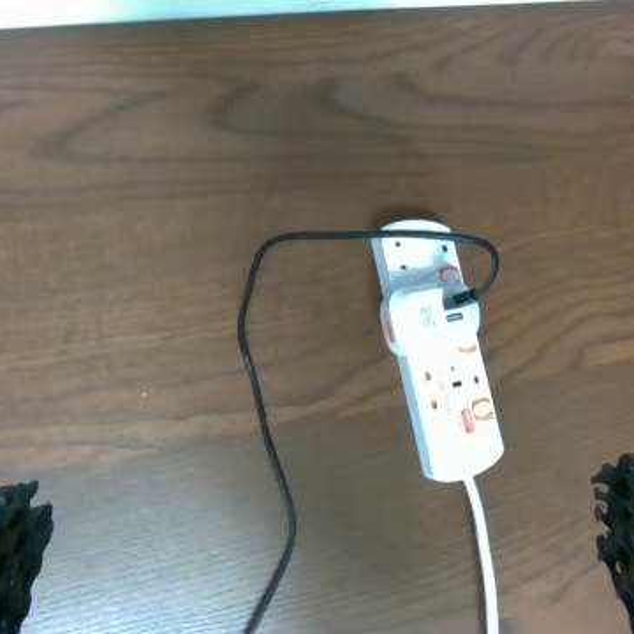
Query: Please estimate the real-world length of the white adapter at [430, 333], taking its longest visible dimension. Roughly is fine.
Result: Maybe 192 millimetres.
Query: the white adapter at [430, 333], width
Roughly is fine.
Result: 66 millimetres wide.
